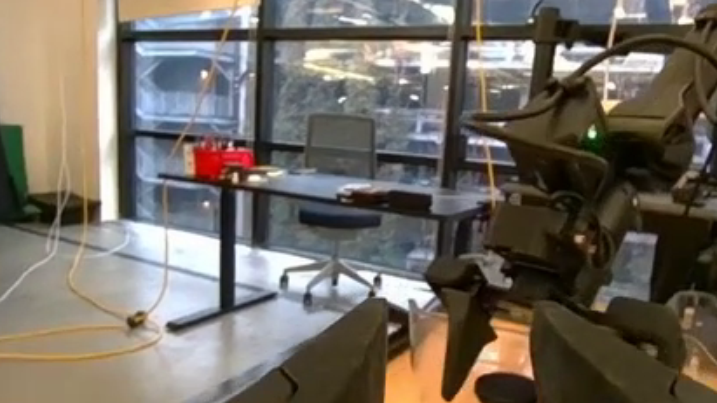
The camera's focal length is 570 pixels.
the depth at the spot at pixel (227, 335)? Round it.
About 289 cm.
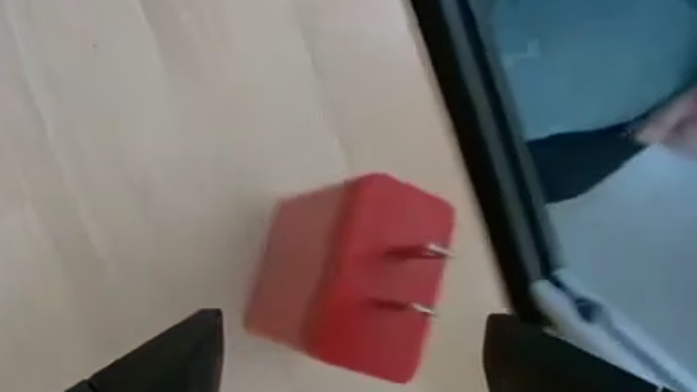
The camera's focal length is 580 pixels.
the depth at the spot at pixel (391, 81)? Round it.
About 21 cm.
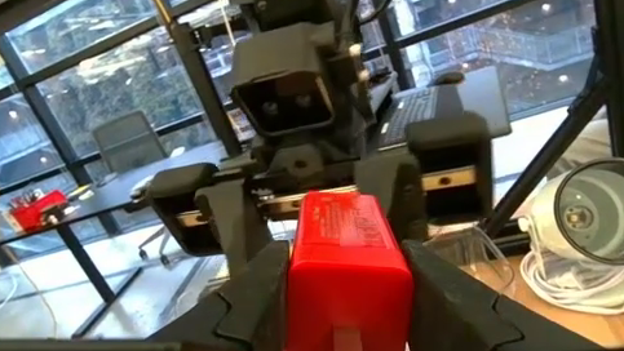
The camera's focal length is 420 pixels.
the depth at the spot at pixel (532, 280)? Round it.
About 54 cm.
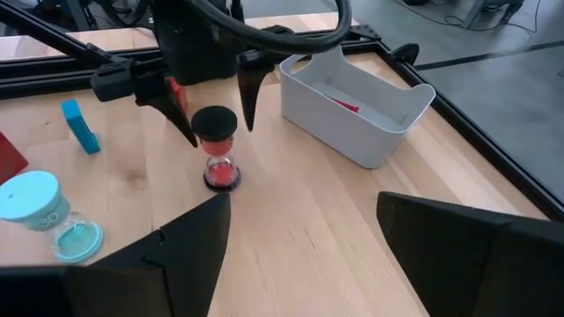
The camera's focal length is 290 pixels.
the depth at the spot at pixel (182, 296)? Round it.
About 7 cm.
